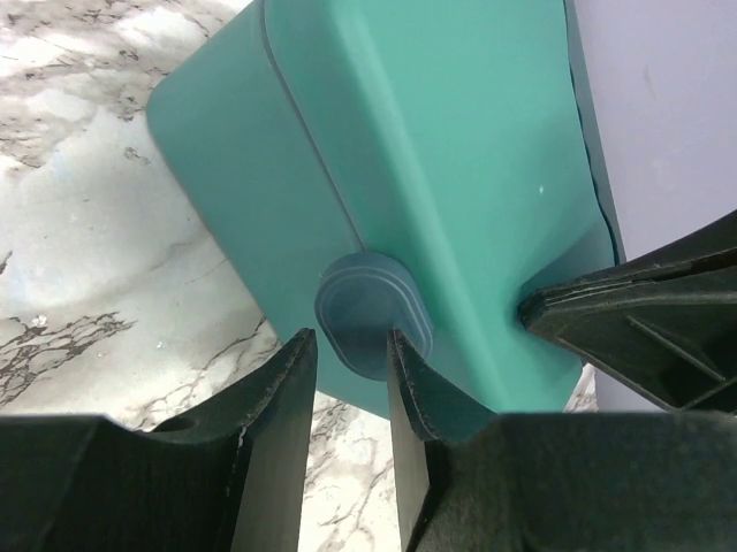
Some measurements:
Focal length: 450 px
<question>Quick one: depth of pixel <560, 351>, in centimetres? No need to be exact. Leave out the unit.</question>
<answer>21</answer>
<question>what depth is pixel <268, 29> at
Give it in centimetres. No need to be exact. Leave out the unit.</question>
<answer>13</answer>
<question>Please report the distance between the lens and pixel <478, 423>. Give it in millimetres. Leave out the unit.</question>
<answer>74</answer>
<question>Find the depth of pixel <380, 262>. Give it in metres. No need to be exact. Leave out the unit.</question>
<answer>0.15</answer>
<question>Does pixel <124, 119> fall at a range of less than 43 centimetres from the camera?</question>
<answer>Yes</answer>
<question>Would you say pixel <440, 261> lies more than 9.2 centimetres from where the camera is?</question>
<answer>Yes</answer>
